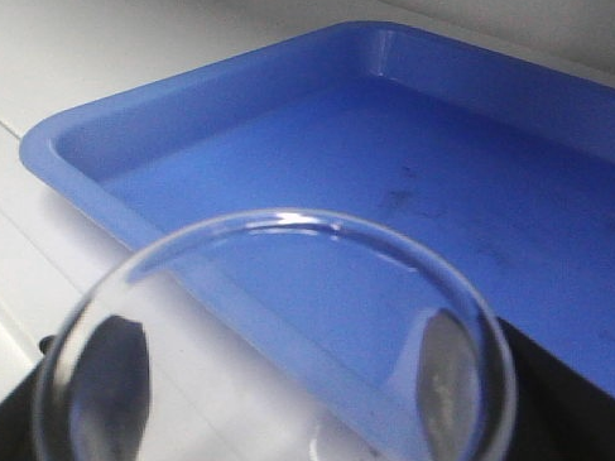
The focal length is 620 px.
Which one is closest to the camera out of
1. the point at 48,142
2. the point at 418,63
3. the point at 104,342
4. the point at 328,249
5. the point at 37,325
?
the point at 104,342

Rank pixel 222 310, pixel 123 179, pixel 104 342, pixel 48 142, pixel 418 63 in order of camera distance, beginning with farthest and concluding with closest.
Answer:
1. pixel 418 63
2. pixel 123 179
3. pixel 48 142
4. pixel 222 310
5. pixel 104 342

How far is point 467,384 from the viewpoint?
0.098 m

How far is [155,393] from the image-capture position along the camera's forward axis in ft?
0.669

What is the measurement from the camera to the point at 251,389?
21.1 centimetres

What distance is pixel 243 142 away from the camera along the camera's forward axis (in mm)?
326

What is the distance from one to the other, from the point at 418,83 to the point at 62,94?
0.216m

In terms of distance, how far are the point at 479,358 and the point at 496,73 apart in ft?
0.995

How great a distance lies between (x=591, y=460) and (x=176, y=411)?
151 millimetres

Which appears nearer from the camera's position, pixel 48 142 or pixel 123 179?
pixel 48 142

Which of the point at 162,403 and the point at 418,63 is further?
the point at 418,63

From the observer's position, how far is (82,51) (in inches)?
16.33

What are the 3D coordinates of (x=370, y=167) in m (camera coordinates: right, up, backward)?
(0.032, 0.032, -0.320)

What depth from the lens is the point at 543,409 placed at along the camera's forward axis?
0.282ft

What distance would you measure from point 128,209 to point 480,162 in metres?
0.189

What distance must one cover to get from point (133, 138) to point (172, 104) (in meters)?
0.027

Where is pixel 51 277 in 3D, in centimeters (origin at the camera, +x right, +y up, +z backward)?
(-9.6, -1.7, -23.3)

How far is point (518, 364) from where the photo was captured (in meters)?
0.094

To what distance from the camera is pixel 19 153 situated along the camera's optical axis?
24.8 centimetres

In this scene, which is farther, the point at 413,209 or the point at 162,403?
the point at 413,209

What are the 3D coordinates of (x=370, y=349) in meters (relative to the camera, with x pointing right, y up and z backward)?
(0.022, -0.041, -0.222)

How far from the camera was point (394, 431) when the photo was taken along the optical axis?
0.558ft

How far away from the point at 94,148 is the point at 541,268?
0.196 m
